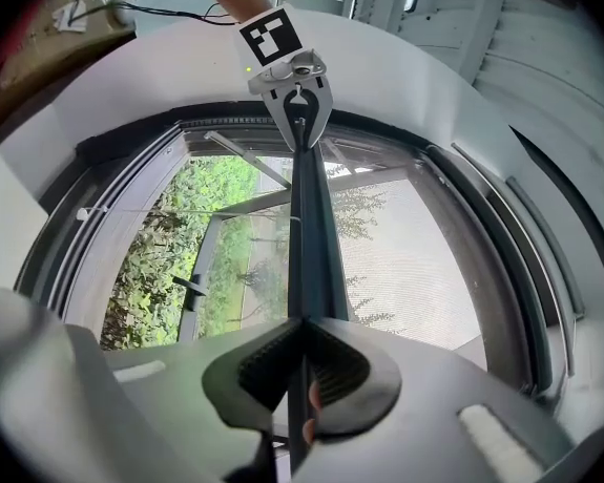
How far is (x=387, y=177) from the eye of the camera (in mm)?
478

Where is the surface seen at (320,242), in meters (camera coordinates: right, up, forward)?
(0.017, 0.000, 0.140)

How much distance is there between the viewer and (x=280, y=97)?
0.173 meters

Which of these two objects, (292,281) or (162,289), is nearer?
(292,281)

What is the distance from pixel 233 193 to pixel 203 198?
0.349 metres

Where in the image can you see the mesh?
(412, 253)

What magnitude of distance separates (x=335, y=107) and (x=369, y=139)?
128mm

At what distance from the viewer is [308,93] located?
17.3 cm

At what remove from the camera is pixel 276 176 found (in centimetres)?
50.8

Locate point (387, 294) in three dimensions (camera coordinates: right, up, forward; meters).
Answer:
(0.190, -0.119, 0.323)

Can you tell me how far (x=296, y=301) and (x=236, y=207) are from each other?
571 mm

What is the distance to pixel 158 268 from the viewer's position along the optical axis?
426 mm

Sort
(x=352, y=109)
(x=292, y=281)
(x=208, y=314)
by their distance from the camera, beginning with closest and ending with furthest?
1. (x=292, y=281)
2. (x=352, y=109)
3. (x=208, y=314)

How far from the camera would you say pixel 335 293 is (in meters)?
0.122

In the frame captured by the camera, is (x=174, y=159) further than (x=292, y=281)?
Yes

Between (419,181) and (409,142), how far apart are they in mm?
128

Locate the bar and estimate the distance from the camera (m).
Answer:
(313,232), 0.144 m

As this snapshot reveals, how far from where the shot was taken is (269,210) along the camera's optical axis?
1.877ft

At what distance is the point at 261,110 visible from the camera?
1.095 feet
